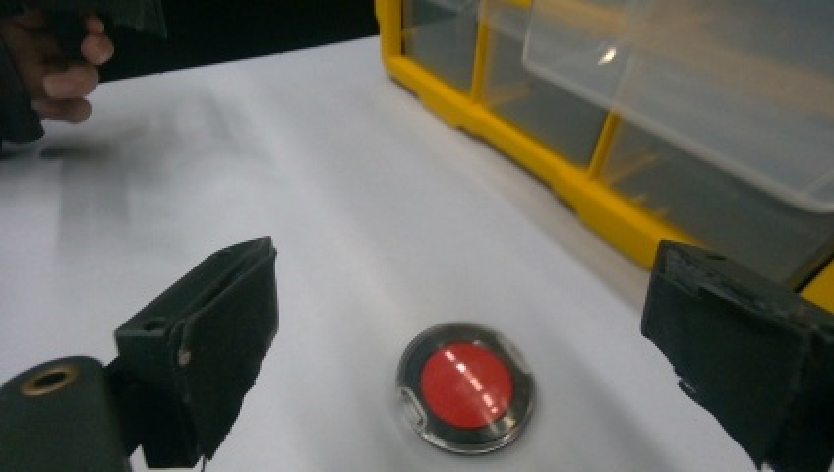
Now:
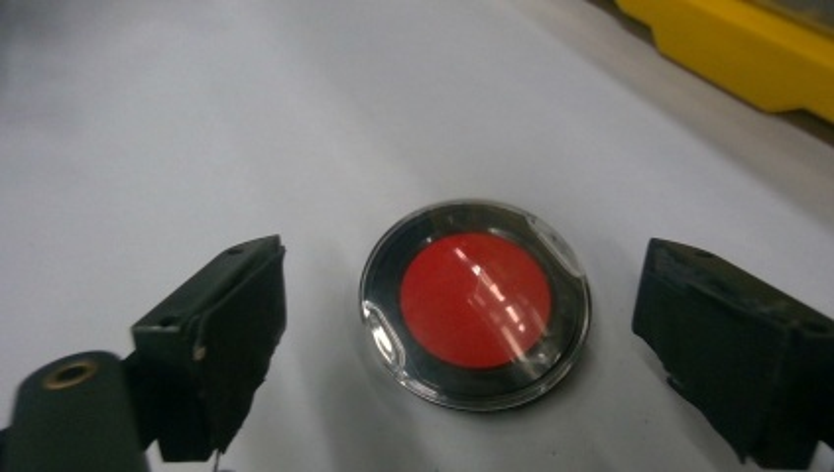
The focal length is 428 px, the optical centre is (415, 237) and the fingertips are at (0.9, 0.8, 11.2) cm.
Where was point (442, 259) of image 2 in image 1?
[446, 360]
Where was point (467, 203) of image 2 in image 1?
[460, 324]
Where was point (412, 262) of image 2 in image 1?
[428, 361]
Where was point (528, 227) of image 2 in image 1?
[497, 341]
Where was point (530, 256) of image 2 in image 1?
[498, 360]
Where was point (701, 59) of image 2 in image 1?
[605, 232]
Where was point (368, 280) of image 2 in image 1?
[402, 372]
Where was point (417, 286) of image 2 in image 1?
[432, 376]
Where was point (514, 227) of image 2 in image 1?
[489, 340]
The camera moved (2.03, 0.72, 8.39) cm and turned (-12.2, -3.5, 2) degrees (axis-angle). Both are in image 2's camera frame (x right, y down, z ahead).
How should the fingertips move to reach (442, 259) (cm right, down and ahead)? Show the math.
In image 1: (446, 360)
Lens distortion: small
Without the rotation = (446, 360) rotated by (12.2, 3.5, -2) degrees = (473, 265)
Disparity in x = 473 − 442 = 31 px
Pixels from centre = 473 − 415 = 58 px
Depth = (focal length × move right − pixels from centre × move ahead) ÷ disparity = (428 × 2.03 − 58 × 8.39) ÷ 31 = (868.84 − 486.62) ÷ 31 = 382.22 ÷ 31 = 12.3 cm
Right of the camera = (x − centre x) × depth ÷ focal length = (442 − 415) × 12.3 ÷ 428 = 0.8 cm
Down from the camera = (y − centre y) × depth ÷ focal length = (259 − 237) × 12.3 ÷ 428 = 0.6 cm
From the fingertips = (right, down, depth) − fingertips = (0.8, 0.6, 12.3) − (0.9, 0.8, 11.2) = (-0.1, -0.2, 1.1) cm
Between the fingers? maybe
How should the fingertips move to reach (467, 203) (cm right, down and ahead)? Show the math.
In image 1: (460, 324)
Lens distortion: small
Without the rotation = (460, 324) rotated by (12.2, 3.5, -2) degrees = (487, 230)
Disparity in y = 230 − 203 = 27 px
Pixels from centre = 230 − 237 = -7 px
Depth = (focal length × move down − pixels from centre × move ahead) ÷ disparity = (428 × 0.72 − (-7) × 8.39) ÷ 27 = (308.16 − (-58.73)) ÷ 27 = 366.89 ÷ 27 = 13.6 cm
Right of the camera = (x − centre x) × depth ÷ focal length = (467 − 415) × 13.6 ÷ 428 = 1.7 cm
Down from the camera = (y − centre y) × depth ÷ focal length = (203 − 237) × 13.6 ÷ 428 = -1.1 cm
From the fingertips = (right, down, depth) − fingertips = (1.7, -1.1, 13.6) − (0.9, 0.8, 11.2) = (0.8, -1.9, 2.4) cm
Between the fingers? no
